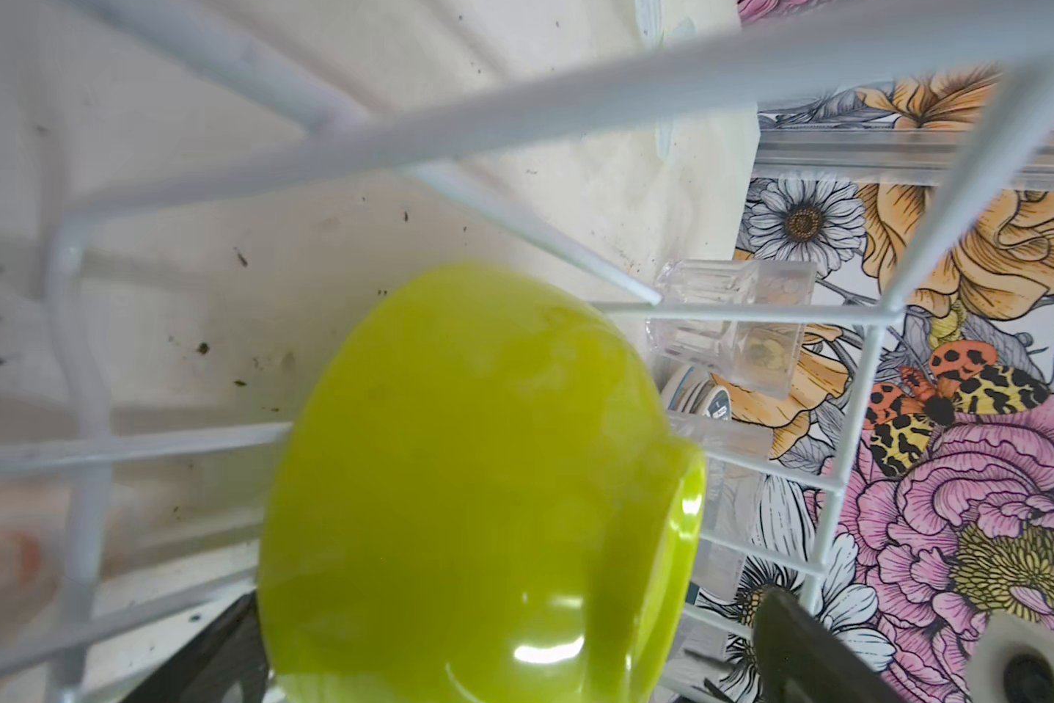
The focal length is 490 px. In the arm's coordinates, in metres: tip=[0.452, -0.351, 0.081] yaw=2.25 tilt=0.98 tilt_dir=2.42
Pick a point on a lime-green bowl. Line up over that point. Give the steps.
Lime-green bowl: at (530, 607)
Where the gripper would land: (511, 628)
Gap right in the picture ≈ -0.006 m (measured parallel to the ground, though from here the point appears right of the landing spot)
Gap up in the picture ≈ 0.014 m
Picture right, in the arm's axes = (cos(yaw), sin(yaw)) = (cos(2.25), sin(2.25)) = (-0.628, 0.778)
Picture up, in the arm's axes = (-sin(yaw), cos(yaw)) = (-0.778, -0.628)
Move = gap right * picture right + gap up * picture up = -0.006 * (-0.628, 0.778) + 0.014 * (-0.778, -0.628) = (-0.007, -0.013) m
New position = tip + move = (0.452, -0.351) + (-0.007, -0.013) = (0.445, -0.364) m
Distance to move = sqrt((-0.007)^2 + (-0.013)^2) = 0.015 m
Already lined up (within 0.02 m)? 0.015 < 0.02, so yes
